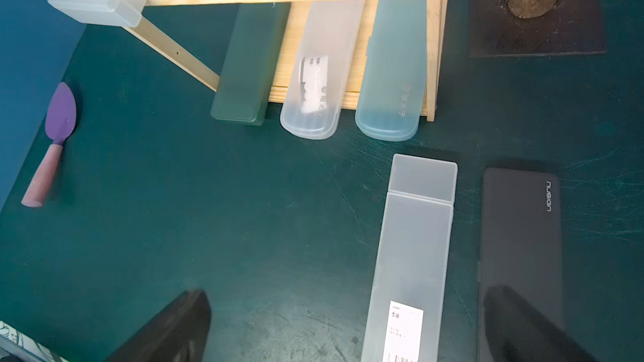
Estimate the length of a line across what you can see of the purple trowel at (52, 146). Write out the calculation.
Actual size: about 21.1 cm
Edges: (35, 207), (69, 88)
Size in pixels = sqrt((69 - 35)^2 + (207 - 88)^2) = 124 px
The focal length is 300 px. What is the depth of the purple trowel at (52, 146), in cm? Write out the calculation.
Distance = focal length * actual size / size in pixels = 300 * 21.1 / 124 = 51.0 cm
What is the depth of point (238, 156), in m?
0.432
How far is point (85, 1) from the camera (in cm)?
22.7
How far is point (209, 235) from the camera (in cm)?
40.7
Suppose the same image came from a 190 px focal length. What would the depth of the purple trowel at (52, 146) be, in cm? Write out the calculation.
Distance = focal length * actual size / size in pixels = 190 * 21.1 / 124 = 32.3 cm
